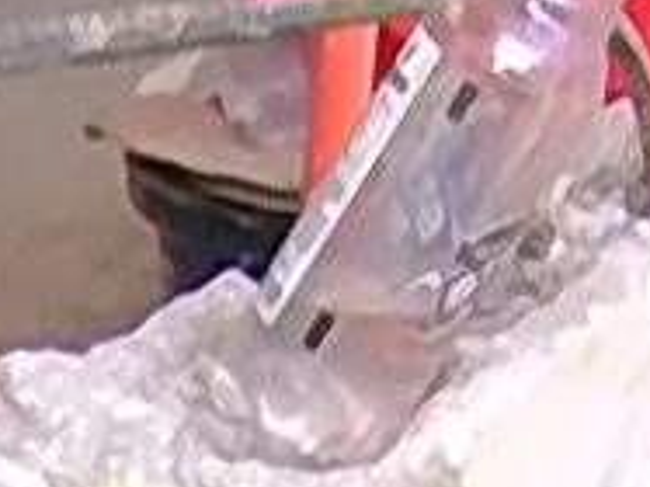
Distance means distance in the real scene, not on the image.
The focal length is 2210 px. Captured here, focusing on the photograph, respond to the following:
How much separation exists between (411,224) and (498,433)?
6.6 centimetres

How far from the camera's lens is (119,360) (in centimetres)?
65.2

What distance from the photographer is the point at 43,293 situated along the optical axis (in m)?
1.85

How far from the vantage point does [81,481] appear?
577 mm

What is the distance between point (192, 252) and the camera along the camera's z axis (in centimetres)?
115.1

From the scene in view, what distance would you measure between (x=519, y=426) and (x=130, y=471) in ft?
0.41

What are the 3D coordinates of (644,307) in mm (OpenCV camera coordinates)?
(107, 22, 734)

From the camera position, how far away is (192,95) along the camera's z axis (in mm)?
1159

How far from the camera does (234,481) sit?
585 mm

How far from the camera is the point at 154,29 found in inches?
22.46

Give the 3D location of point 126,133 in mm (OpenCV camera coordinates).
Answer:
(-100, -56, 1148)

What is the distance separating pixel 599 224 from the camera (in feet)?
2.93

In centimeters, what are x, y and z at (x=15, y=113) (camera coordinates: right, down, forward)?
(-24.8, -10.5, 182.6)

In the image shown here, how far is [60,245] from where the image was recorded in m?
1.84

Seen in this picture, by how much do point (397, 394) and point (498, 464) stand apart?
0.04 metres
